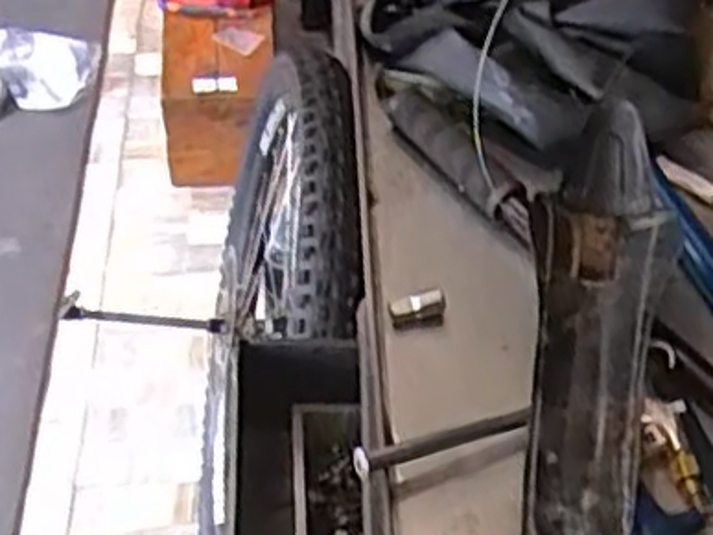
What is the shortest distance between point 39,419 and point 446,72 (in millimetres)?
1015

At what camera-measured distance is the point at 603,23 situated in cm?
87.3

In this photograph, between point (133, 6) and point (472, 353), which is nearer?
point (472, 353)

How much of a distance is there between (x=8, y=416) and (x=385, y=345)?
1.07 meters

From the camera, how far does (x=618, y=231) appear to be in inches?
28.97

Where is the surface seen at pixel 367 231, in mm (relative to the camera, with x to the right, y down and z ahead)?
(8, -26, 796)

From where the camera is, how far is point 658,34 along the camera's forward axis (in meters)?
0.85

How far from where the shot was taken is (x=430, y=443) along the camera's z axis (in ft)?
2.12

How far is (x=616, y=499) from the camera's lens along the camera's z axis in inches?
24.77

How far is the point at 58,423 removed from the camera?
1.66 m

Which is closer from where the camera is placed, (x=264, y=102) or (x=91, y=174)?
(x=264, y=102)

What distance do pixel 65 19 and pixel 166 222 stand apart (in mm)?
577

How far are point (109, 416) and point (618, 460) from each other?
1.15 m

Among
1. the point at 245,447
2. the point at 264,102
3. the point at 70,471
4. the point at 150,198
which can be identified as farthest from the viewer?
the point at 150,198

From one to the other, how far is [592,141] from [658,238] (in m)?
0.09

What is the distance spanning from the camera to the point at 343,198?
107.1cm

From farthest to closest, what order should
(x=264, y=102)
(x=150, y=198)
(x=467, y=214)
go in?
1. (x=150, y=198)
2. (x=264, y=102)
3. (x=467, y=214)

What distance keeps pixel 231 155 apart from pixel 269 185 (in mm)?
466

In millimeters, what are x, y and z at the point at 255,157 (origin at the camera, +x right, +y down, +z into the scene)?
(-138, -151, 1530)

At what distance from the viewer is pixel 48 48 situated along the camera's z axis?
211.1cm

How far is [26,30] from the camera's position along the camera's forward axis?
83.76 inches

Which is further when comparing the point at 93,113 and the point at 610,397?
the point at 93,113

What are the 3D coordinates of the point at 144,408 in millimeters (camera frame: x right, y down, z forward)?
(-315, 210, 1702)
